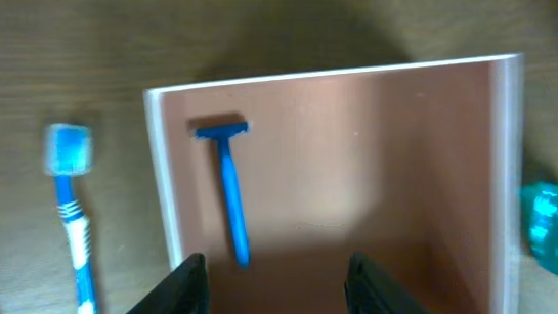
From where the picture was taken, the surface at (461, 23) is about 0.27 m away.
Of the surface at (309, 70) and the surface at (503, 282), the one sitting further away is the surface at (309, 70).
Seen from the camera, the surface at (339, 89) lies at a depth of 0.26 m.
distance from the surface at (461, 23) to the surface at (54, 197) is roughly 0.35 m
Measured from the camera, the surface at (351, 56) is 0.26 m away.
